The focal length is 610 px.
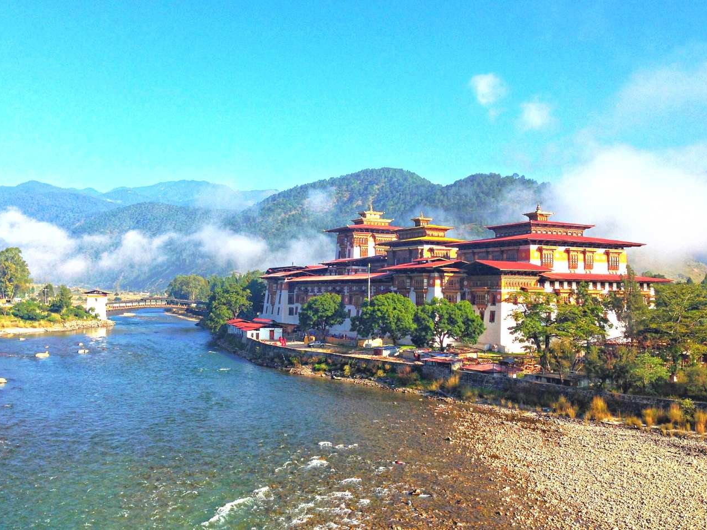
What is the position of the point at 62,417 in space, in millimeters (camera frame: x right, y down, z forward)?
(-25096, 13190, 52444)

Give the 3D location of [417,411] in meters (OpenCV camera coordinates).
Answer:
(5.79, 13.25, 55.41)

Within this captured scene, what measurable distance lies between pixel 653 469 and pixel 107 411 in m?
44.2

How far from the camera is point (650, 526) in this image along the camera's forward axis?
1231 inches

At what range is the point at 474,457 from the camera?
4210cm

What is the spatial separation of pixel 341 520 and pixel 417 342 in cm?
4494

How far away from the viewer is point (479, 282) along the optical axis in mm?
79269

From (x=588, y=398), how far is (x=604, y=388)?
5.13 feet

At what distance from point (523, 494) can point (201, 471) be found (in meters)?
19.9

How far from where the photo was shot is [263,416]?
53.6 meters

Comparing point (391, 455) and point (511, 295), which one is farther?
point (511, 295)

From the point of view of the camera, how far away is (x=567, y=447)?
144 feet

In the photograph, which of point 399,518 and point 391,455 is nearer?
point 399,518

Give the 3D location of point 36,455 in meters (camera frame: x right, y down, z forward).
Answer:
(-21.81, 13.13, 41.78)

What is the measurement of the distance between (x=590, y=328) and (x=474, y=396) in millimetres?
13369

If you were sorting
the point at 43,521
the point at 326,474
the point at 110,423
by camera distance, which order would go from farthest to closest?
the point at 110,423 > the point at 326,474 > the point at 43,521

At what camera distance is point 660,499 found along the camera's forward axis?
34652 millimetres

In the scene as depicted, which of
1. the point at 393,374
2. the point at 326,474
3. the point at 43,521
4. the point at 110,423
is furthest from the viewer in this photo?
the point at 393,374

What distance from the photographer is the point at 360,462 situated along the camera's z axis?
135ft

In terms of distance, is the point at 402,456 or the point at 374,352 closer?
the point at 402,456

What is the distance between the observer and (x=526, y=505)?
3412 cm

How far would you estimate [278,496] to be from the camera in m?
35.2

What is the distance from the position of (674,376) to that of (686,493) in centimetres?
1927
